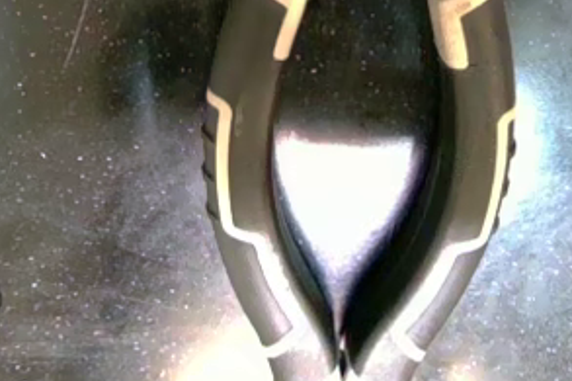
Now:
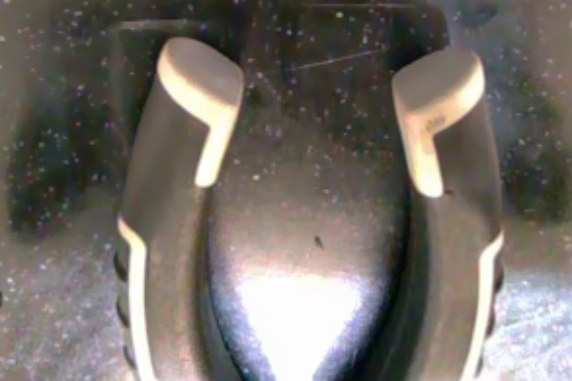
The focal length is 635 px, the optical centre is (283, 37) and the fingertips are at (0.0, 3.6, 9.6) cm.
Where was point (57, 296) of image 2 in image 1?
[147, 172]
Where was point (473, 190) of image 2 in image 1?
[492, 65]
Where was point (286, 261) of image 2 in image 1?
[336, 141]
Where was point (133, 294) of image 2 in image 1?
[219, 152]
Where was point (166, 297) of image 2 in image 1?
[246, 153]
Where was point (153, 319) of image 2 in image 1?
[234, 173]
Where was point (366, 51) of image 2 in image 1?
out of view
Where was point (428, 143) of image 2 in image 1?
[456, 24]
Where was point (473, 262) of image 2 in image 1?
[492, 124]
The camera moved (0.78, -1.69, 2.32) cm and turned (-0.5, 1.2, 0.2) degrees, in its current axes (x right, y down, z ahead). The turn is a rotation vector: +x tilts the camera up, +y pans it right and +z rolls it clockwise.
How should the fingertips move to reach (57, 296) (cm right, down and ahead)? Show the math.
Same point in image 1: (147, 172)
Lens distortion: small
Corrected for the turn = (147, 172) rotated by (0.5, -1.2, -0.2) degrees = (134, 167)
Shift in y = 167 - 296 = -129 px
Pixels from centre = 167 - 37 = 130 px
Depth = (focal length * move down - pixels from centre * move ahead) / shift = (635 * (-1.69) - 130 * 2.32) / (-129) = (-1073.15 - 301.6) / (-129) = -1374.75 / (-129) = 10.7 cm
Right of the camera = (x - centre x) * depth / focal length = (57 - 283) * 10.7 / 635 = -3.8 cm
Down from the camera = (y - centre y) * depth / focal length = (296 - 37) * 10.7 / 635 = 4.4 cm
Offset = (right, down, depth) - fingertips = (-3.8, 4.4, 10.7) - (0.0, 3.6, 9.6) = (-3.8, 0.8, 1.1) cm
If I closed now, would that point be between the fingertips? maybe
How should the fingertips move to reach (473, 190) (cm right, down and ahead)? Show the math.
Same point in image 1: (492, 65)
Lens distortion: small
Corrected for the turn = (492, 65) rotated by (0.5, -1.2, -0.2) degrees = (477, 59)
Shift in y = 59 - 190 = -131 px
Pixels from centre = 59 - 37 = 22 px
Depth = (focal length * move down - pixels from centre * move ahead) / shift = (635 * (-1.69) - 22 * 2.32) / (-131) = (-1073.15 - 51.04) / (-131) = -1124.19 / (-131) = 8.6 cm
Right of the camera = (x - centre x) * depth / focal length = (473 - 283) * 8.6 / 635 = 2.6 cm
Down from the camera = (y - centre y) * depth / focal length = (190 - 37) * 8.6 / 635 = 2.1 cm
Offset = (right, down, depth) - fingertips = (2.6, 2.1, 8.6) - (0.0, 3.6, 9.6) = (2.6, -1.5, -1.0) cm
If I closed now, would that point be between the fingertips? maybe
